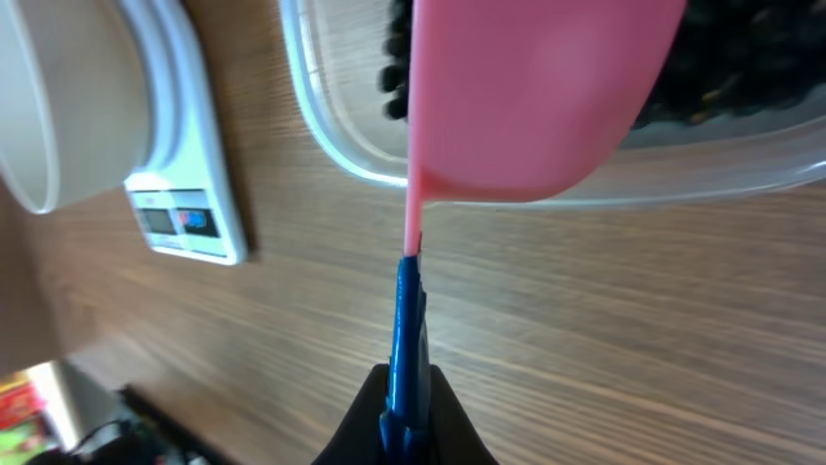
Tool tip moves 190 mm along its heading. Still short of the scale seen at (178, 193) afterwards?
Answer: Yes.
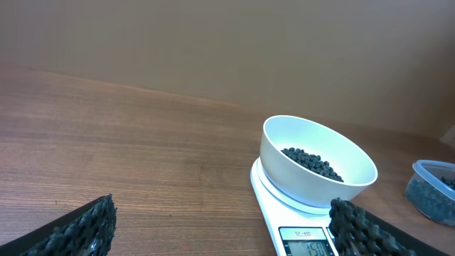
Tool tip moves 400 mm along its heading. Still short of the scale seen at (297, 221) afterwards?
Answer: No.
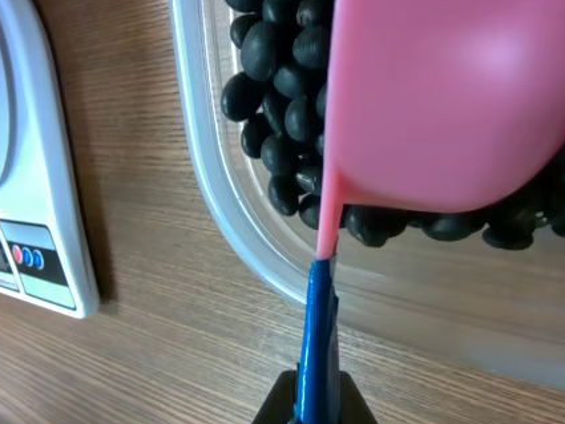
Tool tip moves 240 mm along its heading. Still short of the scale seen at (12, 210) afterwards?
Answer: No.
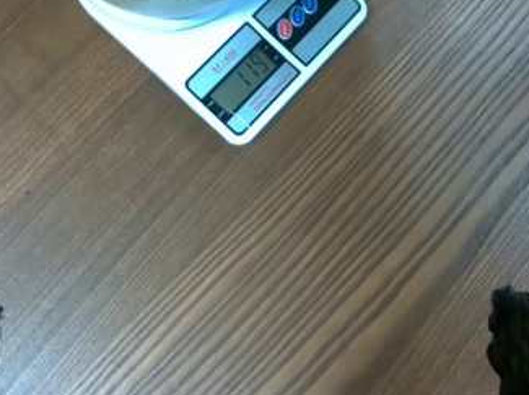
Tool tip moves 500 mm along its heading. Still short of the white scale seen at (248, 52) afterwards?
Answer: No.
